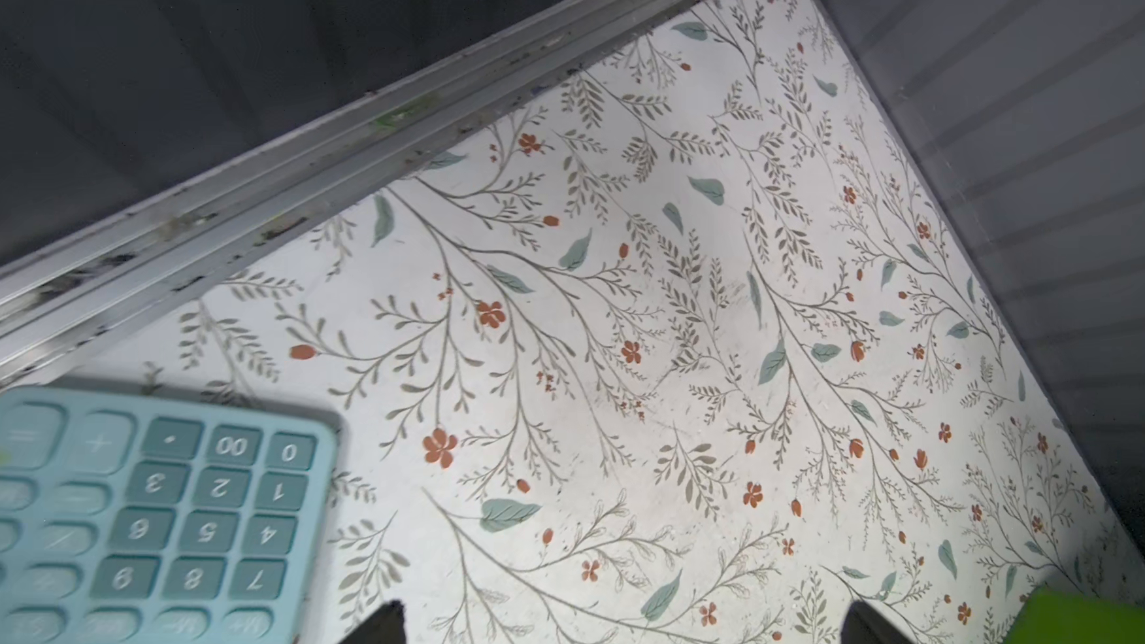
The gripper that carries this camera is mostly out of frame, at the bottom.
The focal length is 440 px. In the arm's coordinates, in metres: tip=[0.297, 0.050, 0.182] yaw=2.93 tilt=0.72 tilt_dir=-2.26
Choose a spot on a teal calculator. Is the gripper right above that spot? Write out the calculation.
Teal calculator: pixel (147, 527)
Spot straight below the gripper: (504, 522)
Offset right in the picture ≈ -0.143 m
Offset up in the picture ≈ 0.009 m
Picture right, in the arm's axes = (cos(yaw), sin(yaw)) = (cos(2.93), sin(2.93)) = (-0.978, 0.210)
Picture up, in the arm's axes = (-sin(yaw), cos(yaw)) = (-0.210, -0.978)
Move = offset right · picture right + offset up · picture up = -0.143 · (-0.978, 0.210) + 0.009 · (-0.210, -0.978) = (0.138, -0.039) m
Goal = tip + move = (0.297, 0.050) + (0.138, -0.039) = (0.435, 0.011) m
Distance to move = √(0.138² + (-0.039)²) = 0.143 m
Lined up (within 0.02 m)? 0.143 ≥ 0.02, so no
